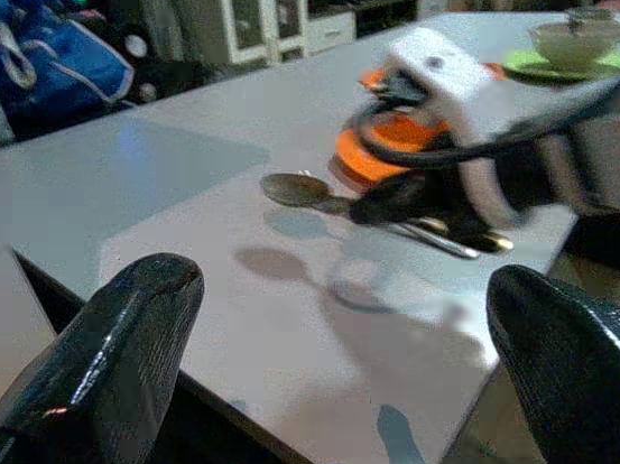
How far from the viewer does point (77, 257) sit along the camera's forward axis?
37.5cm

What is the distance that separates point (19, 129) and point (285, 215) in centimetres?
59.0

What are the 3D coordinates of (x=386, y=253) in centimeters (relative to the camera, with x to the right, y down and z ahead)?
(5.8, 1.7, 34.4)

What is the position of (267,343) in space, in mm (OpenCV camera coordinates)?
(-26, 68, 274)

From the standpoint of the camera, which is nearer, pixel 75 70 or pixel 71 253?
pixel 71 253

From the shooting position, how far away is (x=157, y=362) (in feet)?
0.251

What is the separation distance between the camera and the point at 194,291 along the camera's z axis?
9.6cm

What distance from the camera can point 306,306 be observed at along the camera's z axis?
0.301 m

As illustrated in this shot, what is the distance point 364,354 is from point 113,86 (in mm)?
788

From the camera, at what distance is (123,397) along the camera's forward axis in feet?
0.212

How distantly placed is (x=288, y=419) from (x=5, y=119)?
697 mm

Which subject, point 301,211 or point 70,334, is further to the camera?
point 301,211

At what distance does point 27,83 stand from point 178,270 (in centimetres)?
78.4

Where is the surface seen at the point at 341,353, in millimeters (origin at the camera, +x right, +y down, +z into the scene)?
(19, 71, 264)

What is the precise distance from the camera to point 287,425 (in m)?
0.225

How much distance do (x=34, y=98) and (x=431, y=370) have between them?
0.769 meters

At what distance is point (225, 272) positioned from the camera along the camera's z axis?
339mm

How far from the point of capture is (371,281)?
31.8 cm

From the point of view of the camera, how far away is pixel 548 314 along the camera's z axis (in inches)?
3.12

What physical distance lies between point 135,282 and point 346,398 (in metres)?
0.185

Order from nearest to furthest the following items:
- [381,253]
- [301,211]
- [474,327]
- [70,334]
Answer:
[70,334]
[474,327]
[381,253]
[301,211]

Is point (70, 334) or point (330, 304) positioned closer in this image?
point (70, 334)

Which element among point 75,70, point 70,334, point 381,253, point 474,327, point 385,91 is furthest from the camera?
point 75,70
